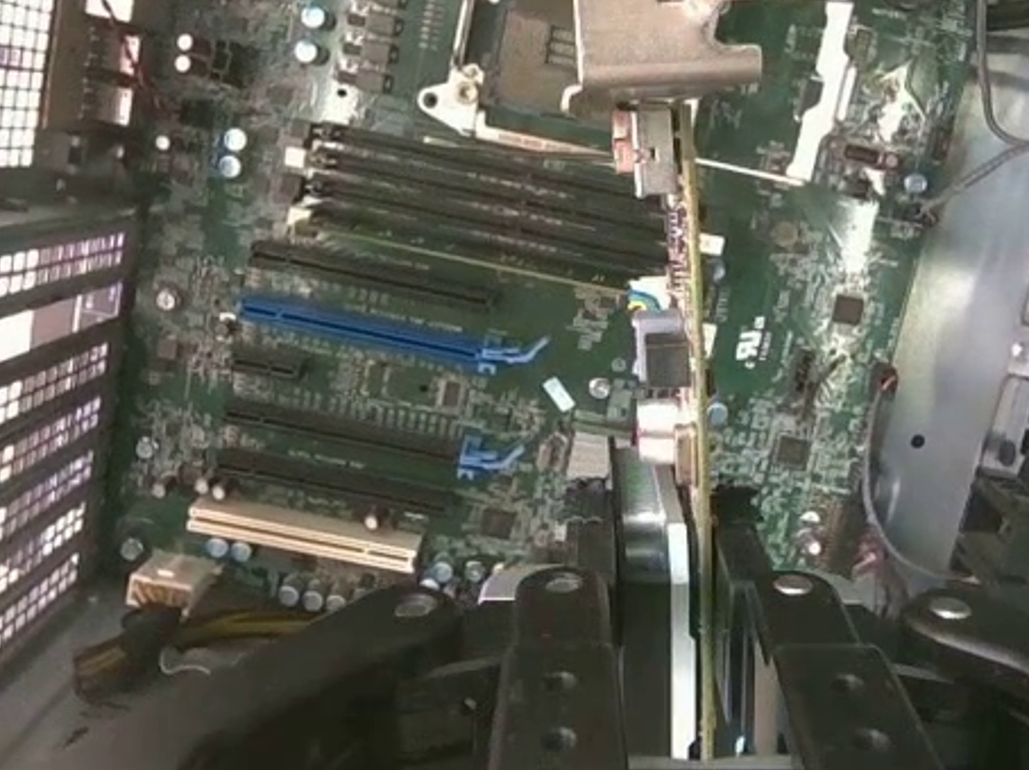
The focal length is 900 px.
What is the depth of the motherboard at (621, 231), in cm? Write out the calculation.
Physical span ≈ 28.5 cm
Edge pixels: (151, 127), (905, 295)
Span in the image = √((905 - 151)² + (295 - 127)²) = 772 px
Depth = focal length · physical span / span in the image = 900 · 28.5 / 772 = 33.2 cm
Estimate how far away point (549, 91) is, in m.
0.323
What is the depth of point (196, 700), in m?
0.082
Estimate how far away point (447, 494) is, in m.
0.340
